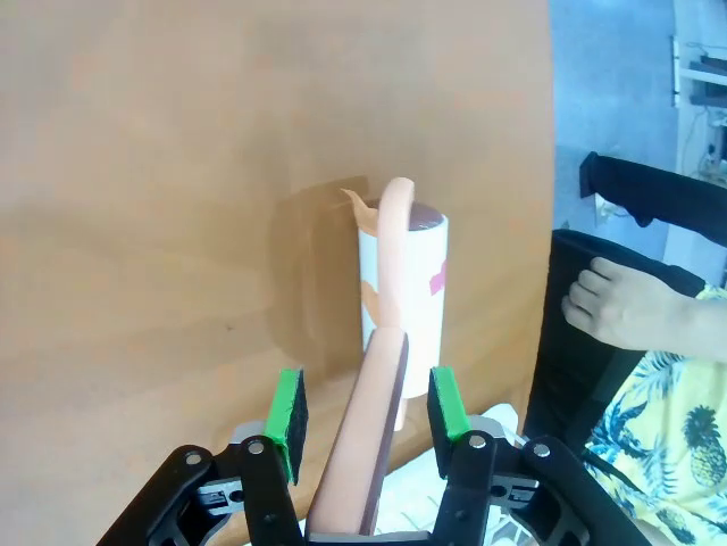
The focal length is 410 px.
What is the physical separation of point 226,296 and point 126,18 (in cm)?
13.8

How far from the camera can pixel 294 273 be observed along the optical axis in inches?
8.25

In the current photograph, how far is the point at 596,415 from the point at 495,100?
41.3cm

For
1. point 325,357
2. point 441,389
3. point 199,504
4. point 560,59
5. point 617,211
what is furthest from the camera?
point 617,211

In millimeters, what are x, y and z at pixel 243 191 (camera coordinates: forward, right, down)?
(180, -54, -40)

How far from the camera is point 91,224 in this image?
149mm

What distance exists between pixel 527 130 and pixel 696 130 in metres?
3.221

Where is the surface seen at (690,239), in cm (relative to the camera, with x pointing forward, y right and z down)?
(262.6, 272.3, -33.8)

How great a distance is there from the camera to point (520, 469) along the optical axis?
9.7 cm

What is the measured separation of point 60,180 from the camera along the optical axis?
135 mm

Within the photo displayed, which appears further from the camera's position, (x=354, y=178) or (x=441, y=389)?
(x=354, y=178)

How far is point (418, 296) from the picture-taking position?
0.192 m

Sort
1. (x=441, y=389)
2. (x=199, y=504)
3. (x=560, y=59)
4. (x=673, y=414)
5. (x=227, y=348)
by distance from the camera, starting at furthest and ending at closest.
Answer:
(x=560, y=59) → (x=673, y=414) → (x=227, y=348) → (x=441, y=389) → (x=199, y=504)

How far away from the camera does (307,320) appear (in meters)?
0.224

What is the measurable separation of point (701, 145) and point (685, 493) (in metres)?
3.284

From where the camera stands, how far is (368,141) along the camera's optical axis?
202 millimetres

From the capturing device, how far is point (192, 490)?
90 mm

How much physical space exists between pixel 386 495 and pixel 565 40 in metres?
1.597

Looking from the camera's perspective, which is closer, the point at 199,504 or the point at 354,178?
the point at 199,504

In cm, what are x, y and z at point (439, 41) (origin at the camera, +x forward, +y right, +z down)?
(19.8, 4.3, -13.1)

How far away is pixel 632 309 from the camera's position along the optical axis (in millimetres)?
376

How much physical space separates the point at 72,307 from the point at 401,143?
0.606 ft

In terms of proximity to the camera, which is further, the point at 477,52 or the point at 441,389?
the point at 477,52
